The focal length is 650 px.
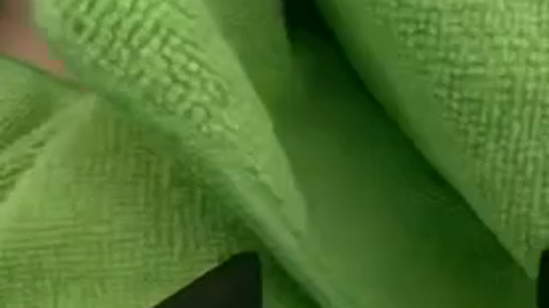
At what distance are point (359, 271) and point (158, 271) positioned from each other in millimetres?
38

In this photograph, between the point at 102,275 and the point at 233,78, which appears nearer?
the point at 233,78

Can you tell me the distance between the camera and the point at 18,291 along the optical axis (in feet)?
0.393

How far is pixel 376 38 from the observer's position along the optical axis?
0.339ft

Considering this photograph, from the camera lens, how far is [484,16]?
9.5 centimetres

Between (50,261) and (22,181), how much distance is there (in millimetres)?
19

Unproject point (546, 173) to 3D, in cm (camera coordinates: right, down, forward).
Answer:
(4.4, 0.3, 9.9)

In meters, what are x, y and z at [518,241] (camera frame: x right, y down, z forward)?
(0.041, 0.015, 0.104)

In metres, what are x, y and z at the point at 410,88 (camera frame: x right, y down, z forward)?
(0.022, -0.011, 0.104)

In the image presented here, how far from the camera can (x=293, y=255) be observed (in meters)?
0.110

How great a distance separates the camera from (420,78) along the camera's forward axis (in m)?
0.101

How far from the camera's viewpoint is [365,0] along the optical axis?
0.330ft

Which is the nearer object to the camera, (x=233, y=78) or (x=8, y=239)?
(x=233, y=78)

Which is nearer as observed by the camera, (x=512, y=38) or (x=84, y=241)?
(x=512, y=38)

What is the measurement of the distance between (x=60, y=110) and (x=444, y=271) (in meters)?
0.092

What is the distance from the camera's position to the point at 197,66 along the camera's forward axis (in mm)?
92

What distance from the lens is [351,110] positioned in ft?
0.443

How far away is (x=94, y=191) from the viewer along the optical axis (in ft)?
0.423

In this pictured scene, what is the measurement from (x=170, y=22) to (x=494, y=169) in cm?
5.5
